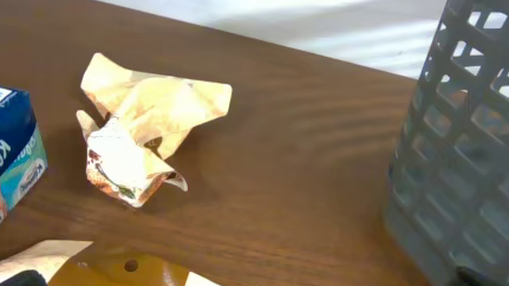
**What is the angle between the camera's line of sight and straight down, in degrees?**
53

